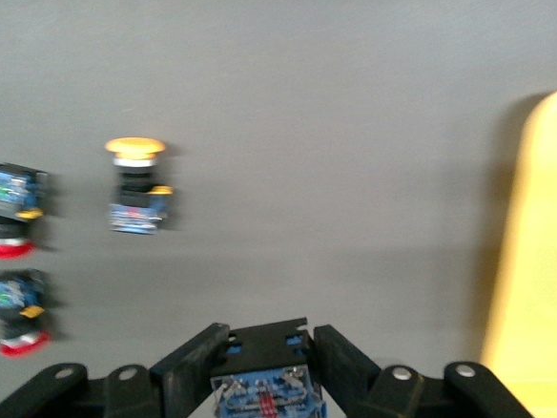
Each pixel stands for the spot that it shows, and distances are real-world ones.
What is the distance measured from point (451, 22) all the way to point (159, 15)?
23.0cm

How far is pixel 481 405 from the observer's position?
0.286ft

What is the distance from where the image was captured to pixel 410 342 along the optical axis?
376mm

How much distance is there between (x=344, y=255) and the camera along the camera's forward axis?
0.349m

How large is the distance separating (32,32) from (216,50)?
0.144 metres

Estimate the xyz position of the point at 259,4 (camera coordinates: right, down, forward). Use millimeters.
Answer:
(-14, -159, 285)

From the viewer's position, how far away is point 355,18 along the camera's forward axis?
28.7cm

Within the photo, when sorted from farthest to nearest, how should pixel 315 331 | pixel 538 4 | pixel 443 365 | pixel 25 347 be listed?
pixel 443 365 → pixel 25 347 → pixel 538 4 → pixel 315 331

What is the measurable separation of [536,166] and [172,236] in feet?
1.044

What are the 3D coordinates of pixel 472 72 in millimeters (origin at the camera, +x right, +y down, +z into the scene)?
(160, -113, 296)

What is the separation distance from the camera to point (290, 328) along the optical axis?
13.8 centimetres

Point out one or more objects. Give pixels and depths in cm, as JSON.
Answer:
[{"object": "boxy black-bodied switch", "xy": [265, 397], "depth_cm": 11.7}]

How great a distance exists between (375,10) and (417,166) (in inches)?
5.18

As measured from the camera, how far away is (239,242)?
34.7 cm

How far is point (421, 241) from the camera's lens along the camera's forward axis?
0.343 meters

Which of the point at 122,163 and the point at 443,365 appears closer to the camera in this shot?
the point at 122,163

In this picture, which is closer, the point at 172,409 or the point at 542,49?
the point at 172,409

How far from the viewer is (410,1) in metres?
0.282
